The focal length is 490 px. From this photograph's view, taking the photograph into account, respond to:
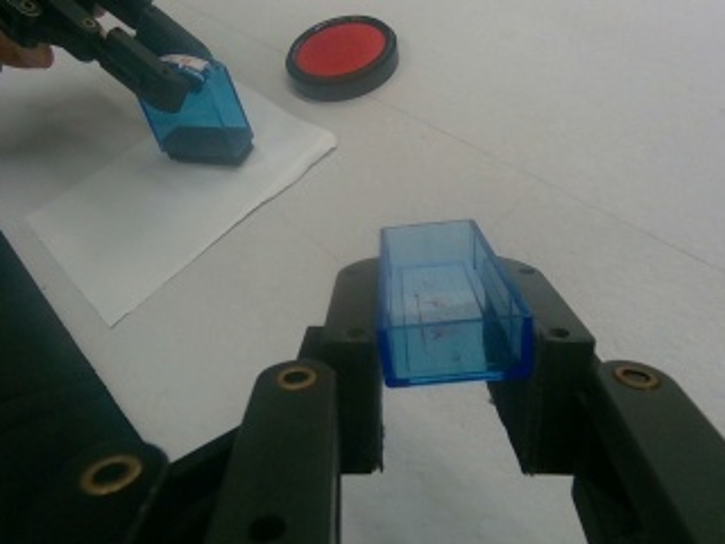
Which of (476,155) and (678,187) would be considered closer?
(678,187)

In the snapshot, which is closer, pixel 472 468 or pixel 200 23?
pixel 472 468

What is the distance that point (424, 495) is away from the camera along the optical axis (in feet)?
0.537

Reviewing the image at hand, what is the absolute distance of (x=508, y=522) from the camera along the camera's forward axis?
0.504 feet

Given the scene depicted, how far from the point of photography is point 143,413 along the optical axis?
0.204 m

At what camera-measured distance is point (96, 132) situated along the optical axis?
0.322 meters

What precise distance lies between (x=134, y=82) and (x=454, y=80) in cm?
16.7

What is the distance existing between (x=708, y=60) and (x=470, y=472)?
0.245m

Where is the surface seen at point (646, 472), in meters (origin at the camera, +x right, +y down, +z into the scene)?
(0.032, 0.022, 0.053)

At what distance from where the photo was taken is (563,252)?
203mm

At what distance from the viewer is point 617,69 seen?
0.256m

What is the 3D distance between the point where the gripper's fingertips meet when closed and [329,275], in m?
0.115

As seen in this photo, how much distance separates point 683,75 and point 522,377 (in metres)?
0.248

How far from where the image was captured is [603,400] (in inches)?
2.61

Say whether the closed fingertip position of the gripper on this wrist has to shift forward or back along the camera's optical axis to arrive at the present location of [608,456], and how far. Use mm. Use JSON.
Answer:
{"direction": "back", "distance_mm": 47}

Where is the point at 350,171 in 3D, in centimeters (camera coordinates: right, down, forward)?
(-0.6, -5.2, 25.6)

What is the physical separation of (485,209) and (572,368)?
0.520 feet

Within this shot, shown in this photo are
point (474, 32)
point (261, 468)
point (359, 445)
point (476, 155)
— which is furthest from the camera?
point (474, 32)

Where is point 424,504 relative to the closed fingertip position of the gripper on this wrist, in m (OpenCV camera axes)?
(0.005, 0.071, 0.051)

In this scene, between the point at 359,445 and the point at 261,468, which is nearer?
the point at 261,468

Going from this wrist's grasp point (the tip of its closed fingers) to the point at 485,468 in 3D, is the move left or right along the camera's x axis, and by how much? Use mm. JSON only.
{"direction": "right", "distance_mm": 26}

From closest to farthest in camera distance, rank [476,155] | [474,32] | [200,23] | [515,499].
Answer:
[515,499] < [476,155] < [474,32] < [200,23]

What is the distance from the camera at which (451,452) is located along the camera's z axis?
169 mm

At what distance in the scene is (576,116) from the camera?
9.59 inches

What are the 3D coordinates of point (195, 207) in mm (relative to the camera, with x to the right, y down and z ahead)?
(-87, -34, 265)

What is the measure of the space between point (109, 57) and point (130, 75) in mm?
11

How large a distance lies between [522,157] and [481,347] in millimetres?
181
